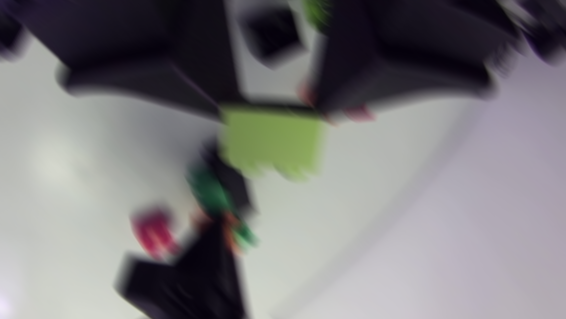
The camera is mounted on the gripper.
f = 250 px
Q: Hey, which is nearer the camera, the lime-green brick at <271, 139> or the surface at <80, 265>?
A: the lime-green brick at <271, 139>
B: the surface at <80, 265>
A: A: the lime-green brick at <271, 139>
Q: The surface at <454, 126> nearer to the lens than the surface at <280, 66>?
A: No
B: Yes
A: A: No
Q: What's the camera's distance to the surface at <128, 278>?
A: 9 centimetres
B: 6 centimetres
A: A: 9 centimetres
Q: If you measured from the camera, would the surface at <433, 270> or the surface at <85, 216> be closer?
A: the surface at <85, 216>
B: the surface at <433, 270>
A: A: the surface at <85, 216>
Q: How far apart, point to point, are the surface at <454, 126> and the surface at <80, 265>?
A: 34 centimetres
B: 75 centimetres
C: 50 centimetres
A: B: 75 centimetres
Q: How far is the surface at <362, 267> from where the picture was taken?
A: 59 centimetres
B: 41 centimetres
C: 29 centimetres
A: A: 59 centimetres
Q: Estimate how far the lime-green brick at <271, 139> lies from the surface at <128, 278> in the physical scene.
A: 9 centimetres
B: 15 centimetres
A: A: 9 centimetres
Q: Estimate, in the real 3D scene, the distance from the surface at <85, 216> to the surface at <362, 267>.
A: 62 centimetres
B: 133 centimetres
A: A: 62 centimetres
